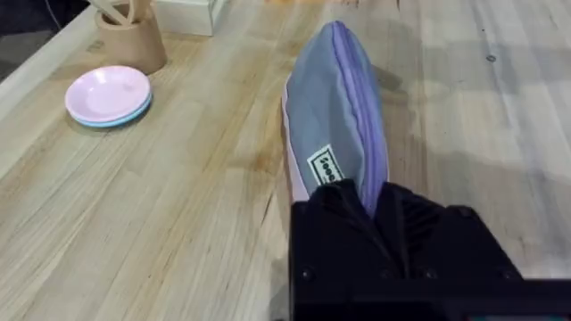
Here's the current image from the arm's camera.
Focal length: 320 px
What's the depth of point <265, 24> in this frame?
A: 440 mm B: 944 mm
A
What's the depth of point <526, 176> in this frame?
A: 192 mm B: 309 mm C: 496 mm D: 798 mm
B
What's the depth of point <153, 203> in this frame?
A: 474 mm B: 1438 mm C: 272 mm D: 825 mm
C
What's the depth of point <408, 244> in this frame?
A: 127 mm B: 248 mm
A
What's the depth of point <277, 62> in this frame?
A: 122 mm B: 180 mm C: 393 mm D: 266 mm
C
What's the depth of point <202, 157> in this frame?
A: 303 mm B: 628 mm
A
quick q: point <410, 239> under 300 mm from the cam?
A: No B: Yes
B
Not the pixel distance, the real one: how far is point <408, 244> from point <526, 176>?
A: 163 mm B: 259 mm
B
